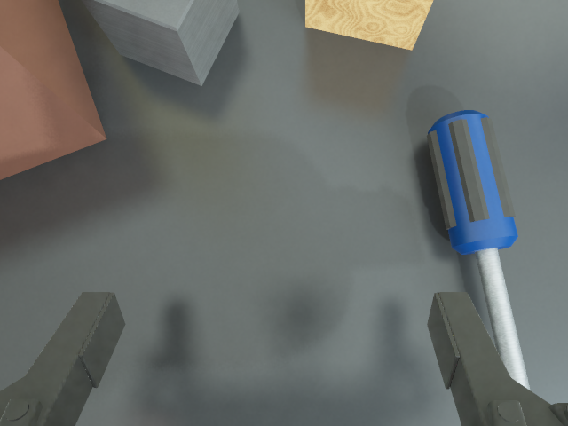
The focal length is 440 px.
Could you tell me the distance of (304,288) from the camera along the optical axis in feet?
0.568

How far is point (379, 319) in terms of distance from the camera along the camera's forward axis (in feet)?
0.555

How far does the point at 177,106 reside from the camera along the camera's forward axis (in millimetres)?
192

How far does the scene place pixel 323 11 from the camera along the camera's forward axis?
0.185 metres

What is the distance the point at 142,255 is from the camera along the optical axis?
17.9 centimetres

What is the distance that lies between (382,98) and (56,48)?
133 millimetres

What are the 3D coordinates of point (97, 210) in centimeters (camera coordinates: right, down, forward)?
(-7.7, -0.1, 18.3)

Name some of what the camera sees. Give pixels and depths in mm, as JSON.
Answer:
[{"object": "block", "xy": [168, 32], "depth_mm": 159}, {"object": "screwdriver", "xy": [478, 215], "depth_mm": 152}]

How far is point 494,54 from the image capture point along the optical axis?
19.2 cm

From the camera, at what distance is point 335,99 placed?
7.48 inches

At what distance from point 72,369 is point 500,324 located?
0.136m

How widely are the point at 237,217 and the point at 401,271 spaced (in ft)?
0.230

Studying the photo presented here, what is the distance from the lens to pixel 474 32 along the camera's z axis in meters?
0.195

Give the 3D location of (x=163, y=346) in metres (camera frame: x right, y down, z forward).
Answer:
(-0.046, 0.052, 0.171)

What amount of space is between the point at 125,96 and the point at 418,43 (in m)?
0.132
